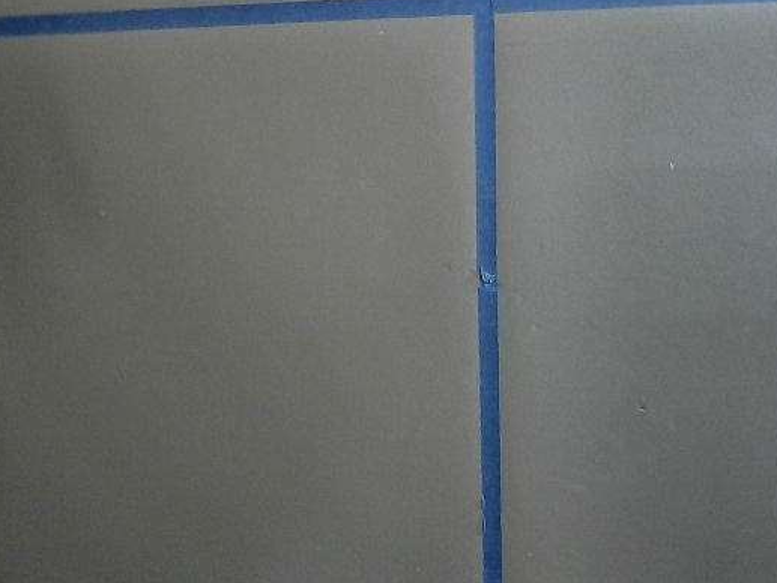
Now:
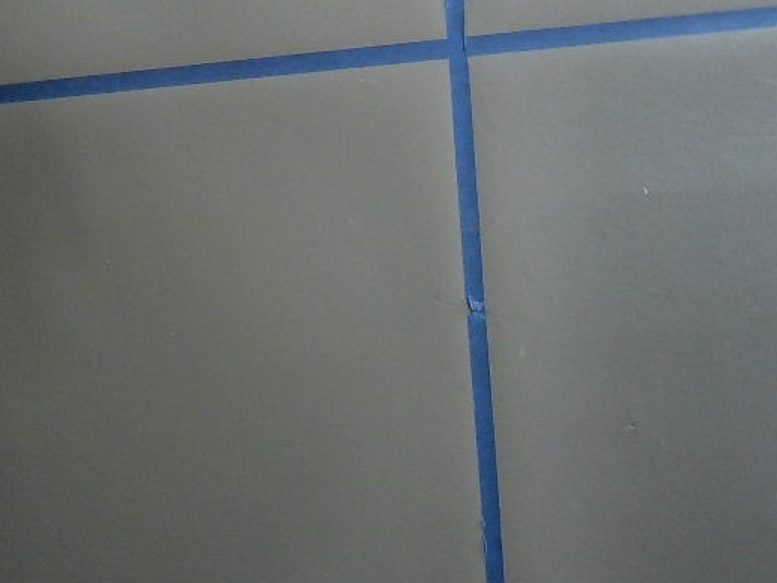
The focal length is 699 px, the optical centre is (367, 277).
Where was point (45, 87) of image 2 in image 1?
[43, 23]
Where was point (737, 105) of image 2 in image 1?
[772, 81]
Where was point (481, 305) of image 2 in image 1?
[493, 277]
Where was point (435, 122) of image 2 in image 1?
[455, 81]
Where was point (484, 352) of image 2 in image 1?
[494, 326]
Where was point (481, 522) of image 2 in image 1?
[480, 500]
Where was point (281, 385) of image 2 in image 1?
[280, 350]
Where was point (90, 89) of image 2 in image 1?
[92, 27]
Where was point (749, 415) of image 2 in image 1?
[762, 403]
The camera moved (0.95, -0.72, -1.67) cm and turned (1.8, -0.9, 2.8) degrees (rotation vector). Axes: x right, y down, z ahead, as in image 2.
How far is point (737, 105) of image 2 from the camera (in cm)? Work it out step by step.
Same point in image 1: (772, 81)
Lens distortion: small
Corrected for the turn = (772, 81) rotated by (-1.8, 0.9, -2.8) degrees = (774, 83)
Parallax in x = 774 - 737 = 37 px
Pixels from centre = 774 - 367 = 407 px
Depth = (focal length · move right - pixels from centre · move ahead) / parallax = (699 · 0.95 - 407 · (-1.67)) / 37 = (664.05 - (-679.69)) / 37 = 1343.74 / 37 = 36.3 cm
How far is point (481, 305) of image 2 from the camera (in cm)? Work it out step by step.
Same point in image 1: (493, 277)
Lens distortion: small
Corrected for the turn = (493, 277) rotated by (-1.8, 0.9, -2.8) degrees = (505, 293)
Parallax in x = 505 - 481 = 24 px
Pixels from centre = 505 - 367 = 138 px
Depth = (focal length · move right - pixels from centre · move ahead) / parallax = (699 · 0.95 - 138 · (-1.67)) / 24 = (664.05 - (-230.46)) / 24 = 894.51 / 24 = 37.3 cm
